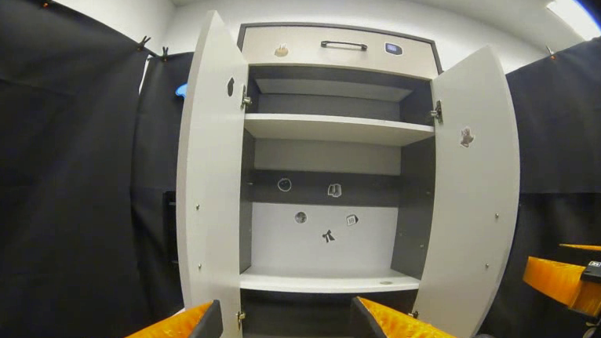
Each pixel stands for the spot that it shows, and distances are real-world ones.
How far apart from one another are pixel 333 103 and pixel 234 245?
596mm

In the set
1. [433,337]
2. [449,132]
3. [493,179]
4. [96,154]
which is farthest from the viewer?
[96,154]

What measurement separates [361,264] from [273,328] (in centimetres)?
39.2

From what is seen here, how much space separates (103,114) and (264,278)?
0.865 m

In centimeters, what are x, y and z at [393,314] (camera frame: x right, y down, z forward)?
(5.1, 8.7, 10.4)

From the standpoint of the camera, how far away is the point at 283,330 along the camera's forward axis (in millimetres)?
587

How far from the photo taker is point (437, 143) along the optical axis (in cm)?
52.2

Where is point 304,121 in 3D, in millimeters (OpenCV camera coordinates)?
(8, -125, 559)

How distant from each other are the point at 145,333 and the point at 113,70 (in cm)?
105.3

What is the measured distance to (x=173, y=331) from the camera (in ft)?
0.283

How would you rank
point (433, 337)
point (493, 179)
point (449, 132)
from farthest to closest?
point (449, 132), point (493, 179), point (433, 337)

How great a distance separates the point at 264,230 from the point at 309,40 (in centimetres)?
66.9

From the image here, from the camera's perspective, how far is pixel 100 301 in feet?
1.851

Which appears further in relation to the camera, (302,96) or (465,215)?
(302,96)

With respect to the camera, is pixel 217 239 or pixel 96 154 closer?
pixel 217 239

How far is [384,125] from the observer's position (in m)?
0.539

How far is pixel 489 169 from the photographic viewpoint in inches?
13.29

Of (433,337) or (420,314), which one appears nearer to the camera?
(433,337)

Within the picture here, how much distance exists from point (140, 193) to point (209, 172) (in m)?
0.742

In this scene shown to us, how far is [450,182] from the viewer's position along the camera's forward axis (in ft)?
1.517

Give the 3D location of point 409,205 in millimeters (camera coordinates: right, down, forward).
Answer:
(339, 120, 712)

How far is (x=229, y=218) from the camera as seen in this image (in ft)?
1.556

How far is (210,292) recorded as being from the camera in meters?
0.342
